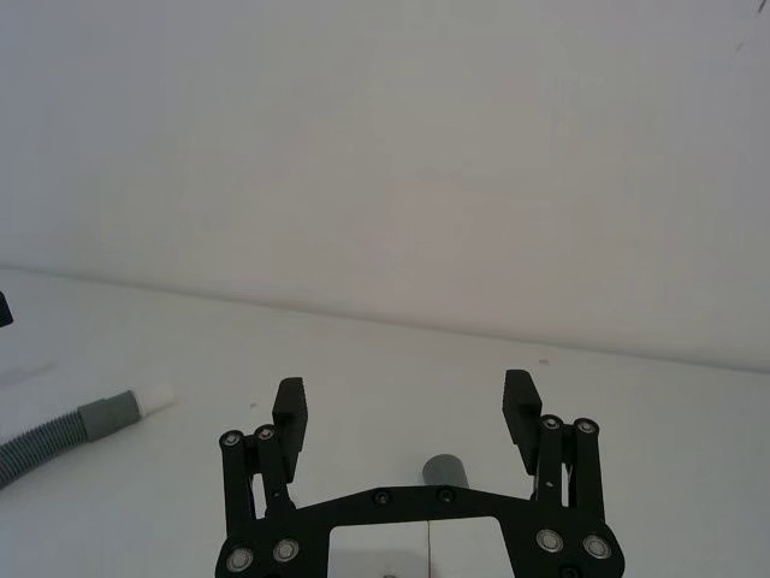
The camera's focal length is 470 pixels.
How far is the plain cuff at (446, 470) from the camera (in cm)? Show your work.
True size ≈ 2.7 cm
Edges: (422, 470), (465, 470)
Size in the image = 465 − 422 = 43 px
Distance from the camera = focal length × true size ÷ size in the image = 470 × 2.7 ÷ 43 = 29.5 cm
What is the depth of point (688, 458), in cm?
35.2
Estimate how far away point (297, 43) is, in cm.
40.2
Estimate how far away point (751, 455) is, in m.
0.357
